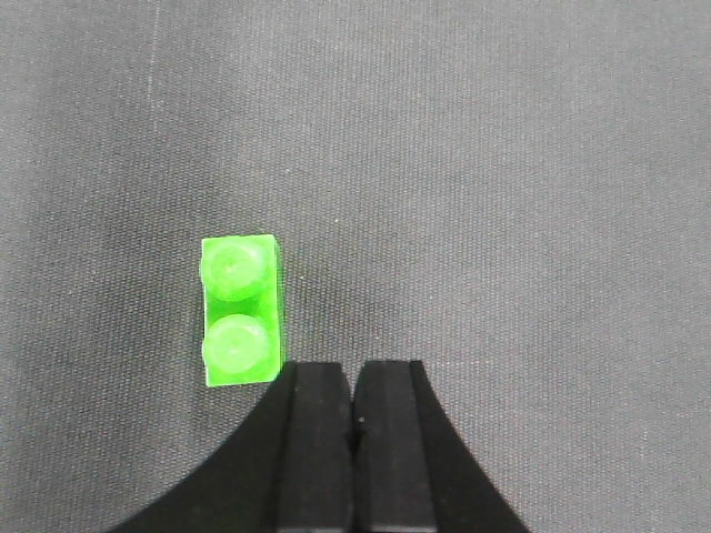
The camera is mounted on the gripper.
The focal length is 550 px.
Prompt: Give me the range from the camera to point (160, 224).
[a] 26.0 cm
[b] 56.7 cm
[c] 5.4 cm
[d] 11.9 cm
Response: a

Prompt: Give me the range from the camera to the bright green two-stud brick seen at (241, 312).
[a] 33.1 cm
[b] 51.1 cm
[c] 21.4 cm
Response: c

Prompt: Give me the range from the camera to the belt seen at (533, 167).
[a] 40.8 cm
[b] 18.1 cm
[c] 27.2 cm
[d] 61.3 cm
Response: c

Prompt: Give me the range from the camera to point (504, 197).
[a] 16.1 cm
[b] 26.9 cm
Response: b

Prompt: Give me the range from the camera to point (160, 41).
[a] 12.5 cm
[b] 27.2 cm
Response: b

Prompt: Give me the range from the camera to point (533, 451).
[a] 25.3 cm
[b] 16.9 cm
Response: a

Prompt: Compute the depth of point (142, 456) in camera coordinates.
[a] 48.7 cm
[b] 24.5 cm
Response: b

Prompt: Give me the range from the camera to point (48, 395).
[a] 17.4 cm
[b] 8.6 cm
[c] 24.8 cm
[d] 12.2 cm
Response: c

